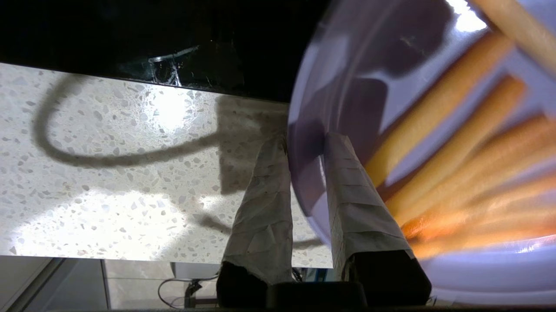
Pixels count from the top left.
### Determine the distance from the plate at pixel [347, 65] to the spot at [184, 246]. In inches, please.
4.9

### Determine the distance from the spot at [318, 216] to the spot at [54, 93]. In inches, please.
4.9

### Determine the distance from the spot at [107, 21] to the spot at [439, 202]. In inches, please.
6.8

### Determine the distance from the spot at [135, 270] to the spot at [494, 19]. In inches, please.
54.0

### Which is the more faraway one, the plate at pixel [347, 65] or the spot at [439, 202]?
spot at [439, 202]

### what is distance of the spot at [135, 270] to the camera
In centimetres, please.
117.8

